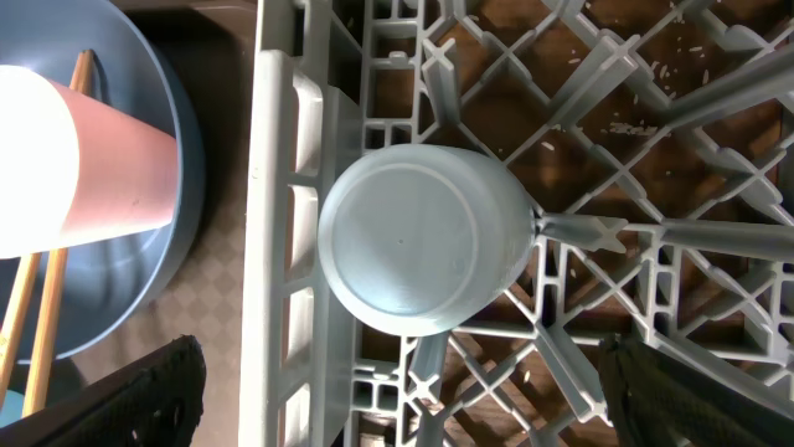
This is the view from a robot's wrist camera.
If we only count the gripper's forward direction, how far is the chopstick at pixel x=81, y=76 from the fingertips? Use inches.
7.2 in
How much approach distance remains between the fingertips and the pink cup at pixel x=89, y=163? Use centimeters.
8.1 cm
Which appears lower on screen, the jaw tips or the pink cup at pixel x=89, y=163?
the jaw tips
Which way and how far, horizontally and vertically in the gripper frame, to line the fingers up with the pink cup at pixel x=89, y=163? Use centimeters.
left by 12.1 cm / up by 2.6 cm
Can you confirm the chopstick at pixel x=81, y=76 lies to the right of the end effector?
nope
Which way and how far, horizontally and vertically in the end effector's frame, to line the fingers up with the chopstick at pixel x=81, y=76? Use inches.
left by 7.5 in / up by 2.0 in
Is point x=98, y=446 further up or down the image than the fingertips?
down
